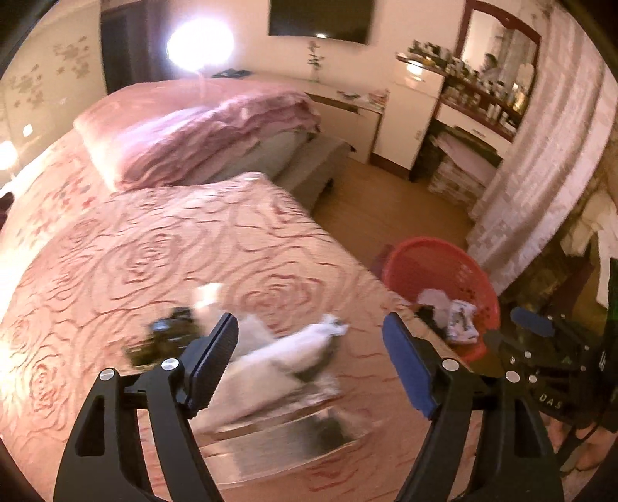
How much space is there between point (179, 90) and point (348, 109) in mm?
1029

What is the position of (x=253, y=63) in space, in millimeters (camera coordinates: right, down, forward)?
(-549, -1927, 1737)

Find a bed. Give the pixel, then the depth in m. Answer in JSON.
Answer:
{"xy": [115, 251], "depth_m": 0.220}

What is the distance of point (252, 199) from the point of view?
29.5cm

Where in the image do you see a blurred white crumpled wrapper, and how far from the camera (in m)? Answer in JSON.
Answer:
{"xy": [286, 347], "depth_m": 0.145}

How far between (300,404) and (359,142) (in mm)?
1593

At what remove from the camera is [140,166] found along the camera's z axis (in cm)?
43.4

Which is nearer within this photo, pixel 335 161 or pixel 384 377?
pixel 384 377

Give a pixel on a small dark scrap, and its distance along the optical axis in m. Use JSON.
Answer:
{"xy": [166, 336], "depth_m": 0.137}

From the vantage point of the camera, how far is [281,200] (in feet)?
0.98

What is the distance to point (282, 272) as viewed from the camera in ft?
0.76

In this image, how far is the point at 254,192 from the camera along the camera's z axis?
304 mm

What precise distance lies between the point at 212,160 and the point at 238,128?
5.11 inches

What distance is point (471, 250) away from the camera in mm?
907

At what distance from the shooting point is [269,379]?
0.14 meters

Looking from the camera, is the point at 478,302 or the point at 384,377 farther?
the point at 478,302

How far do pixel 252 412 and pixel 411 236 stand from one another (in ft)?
3.81

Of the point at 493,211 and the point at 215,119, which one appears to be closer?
the point at 215,119

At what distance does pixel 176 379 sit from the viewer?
0.210 feet

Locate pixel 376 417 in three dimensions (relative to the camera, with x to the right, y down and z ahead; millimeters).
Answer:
(55, 130, 155)
